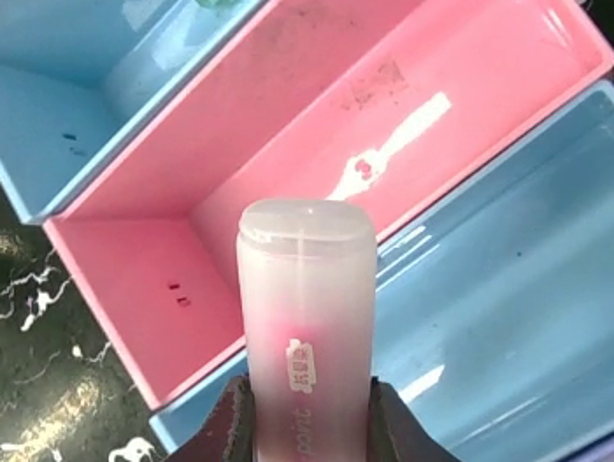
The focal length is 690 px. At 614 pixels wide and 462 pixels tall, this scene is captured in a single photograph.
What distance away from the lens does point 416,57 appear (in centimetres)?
25.2

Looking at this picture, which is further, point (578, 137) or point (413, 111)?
point (413, 111)

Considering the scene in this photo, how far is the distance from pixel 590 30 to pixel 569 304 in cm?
10.3

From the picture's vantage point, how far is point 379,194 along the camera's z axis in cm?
25.9

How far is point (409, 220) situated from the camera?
18.5 centimetres

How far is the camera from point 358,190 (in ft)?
0.861

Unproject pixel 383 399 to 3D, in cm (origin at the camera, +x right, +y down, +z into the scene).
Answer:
(1.4, 3.1, 12.5)

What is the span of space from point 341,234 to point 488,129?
14.2 centimetres

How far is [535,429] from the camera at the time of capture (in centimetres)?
23.2

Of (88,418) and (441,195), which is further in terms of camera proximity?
(88,418)

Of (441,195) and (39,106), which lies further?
(39,106)

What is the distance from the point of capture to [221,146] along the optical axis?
0.850 ft

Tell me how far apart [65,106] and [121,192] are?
65 millimetres

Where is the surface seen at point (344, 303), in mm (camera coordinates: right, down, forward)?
(7, 13, 120)

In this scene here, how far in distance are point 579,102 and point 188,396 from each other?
0.470ft

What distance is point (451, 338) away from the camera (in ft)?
0.826

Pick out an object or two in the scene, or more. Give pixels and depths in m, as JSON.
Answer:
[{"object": "pink bin", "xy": [460, 36], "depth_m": 0.246}, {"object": "pink marker", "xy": [306, 387], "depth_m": 0.126}]

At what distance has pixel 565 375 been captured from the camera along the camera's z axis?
236 mm
